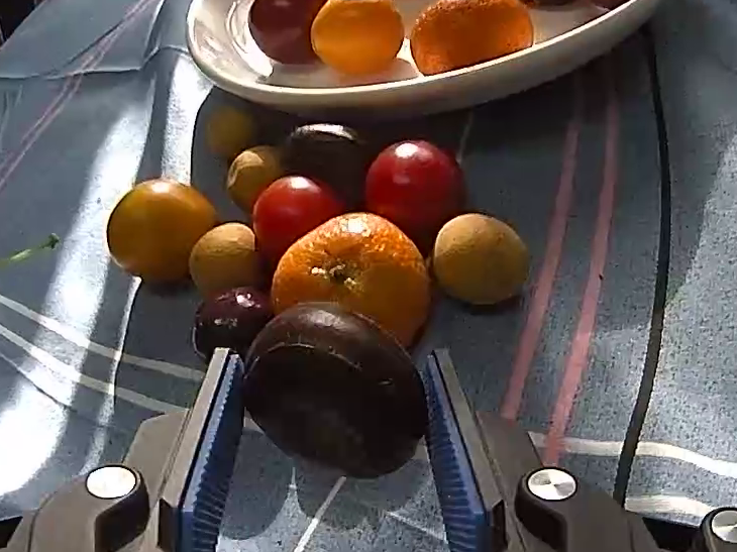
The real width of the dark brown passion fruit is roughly 3.8 cm.
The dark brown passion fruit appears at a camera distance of 11.0 cm.
